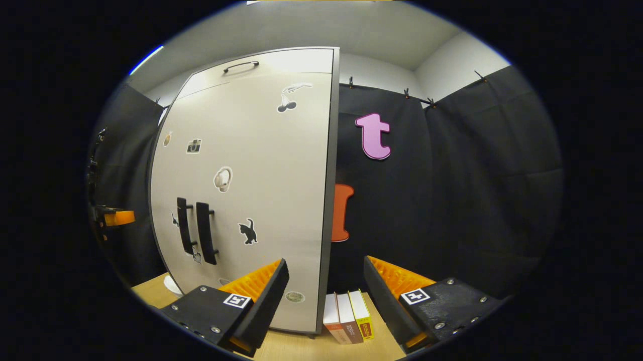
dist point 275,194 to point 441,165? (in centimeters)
89.0
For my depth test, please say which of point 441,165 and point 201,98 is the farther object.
point 441,165
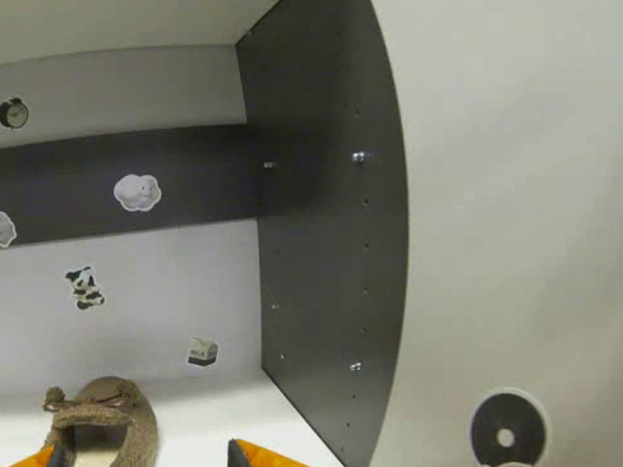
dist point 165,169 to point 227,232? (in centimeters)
11.2
